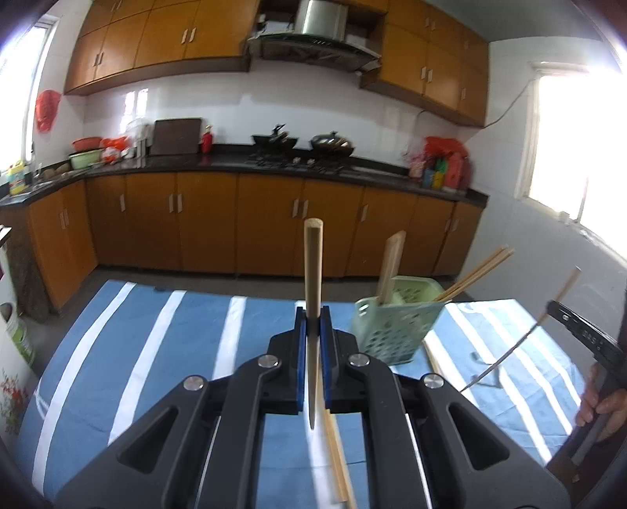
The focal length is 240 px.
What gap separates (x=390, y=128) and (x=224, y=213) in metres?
1.547

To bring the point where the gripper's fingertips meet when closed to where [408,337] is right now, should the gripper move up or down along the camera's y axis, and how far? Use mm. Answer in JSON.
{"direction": "down", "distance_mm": 94}

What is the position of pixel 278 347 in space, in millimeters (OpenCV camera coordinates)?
(-13, 36, 89)

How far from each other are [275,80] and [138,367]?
1.964 metres

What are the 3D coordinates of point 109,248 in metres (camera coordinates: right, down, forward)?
(-1.467, -0.053, 1.277)

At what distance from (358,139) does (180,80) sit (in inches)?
62.47

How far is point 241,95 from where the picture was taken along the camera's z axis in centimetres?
150.3

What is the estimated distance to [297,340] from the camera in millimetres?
92

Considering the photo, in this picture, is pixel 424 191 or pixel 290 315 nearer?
pixel 290 315

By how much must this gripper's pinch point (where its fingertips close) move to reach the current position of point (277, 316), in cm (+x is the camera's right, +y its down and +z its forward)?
(-6.7, 8.2, 31.8)

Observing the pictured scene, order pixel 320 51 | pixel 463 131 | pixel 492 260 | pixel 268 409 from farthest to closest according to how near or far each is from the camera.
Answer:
pixel 463 131
pixel 320 51
pixel 492 260
pixel 268 409

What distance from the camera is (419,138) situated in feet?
6.200

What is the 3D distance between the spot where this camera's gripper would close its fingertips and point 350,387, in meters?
0.062

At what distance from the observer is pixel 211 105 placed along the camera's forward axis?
1490mm

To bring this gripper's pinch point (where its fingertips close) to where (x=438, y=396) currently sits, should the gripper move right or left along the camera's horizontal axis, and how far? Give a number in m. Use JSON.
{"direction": "right", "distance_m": 0.039}

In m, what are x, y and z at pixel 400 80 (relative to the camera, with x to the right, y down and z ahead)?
(0.627, -1.250, 1.302)

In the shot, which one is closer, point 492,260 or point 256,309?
point 492,260

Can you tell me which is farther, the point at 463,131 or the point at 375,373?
the point at 463,131

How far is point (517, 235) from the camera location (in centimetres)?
134.3

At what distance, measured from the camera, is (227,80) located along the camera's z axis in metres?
1.416

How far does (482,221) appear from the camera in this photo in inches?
66.86

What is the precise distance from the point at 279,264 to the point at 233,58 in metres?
1.445

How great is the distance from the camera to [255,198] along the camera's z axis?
1.356 metres

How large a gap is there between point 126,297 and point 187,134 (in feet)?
5.306

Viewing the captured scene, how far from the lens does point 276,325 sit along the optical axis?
0.427 m

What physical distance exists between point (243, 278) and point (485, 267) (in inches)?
60.96

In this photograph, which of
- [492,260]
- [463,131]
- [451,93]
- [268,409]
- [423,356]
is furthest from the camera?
[463,131]
